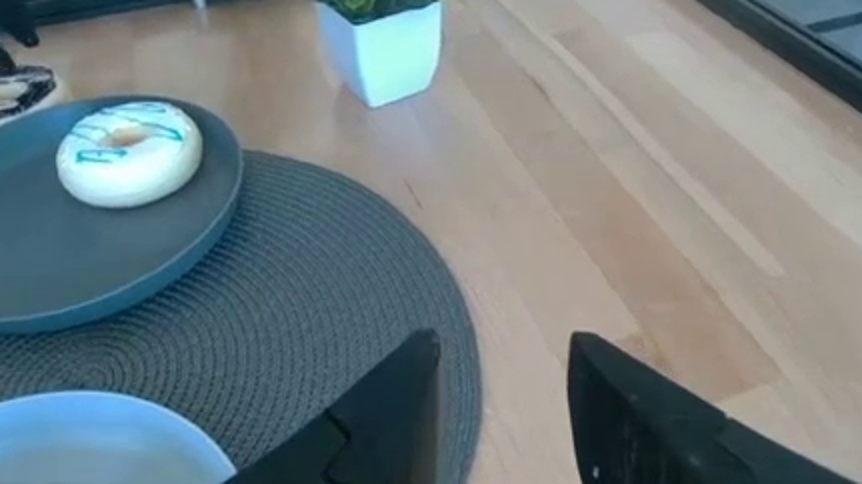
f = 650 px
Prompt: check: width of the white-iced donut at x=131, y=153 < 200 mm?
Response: yes

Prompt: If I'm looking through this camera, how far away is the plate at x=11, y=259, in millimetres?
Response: 369 mm

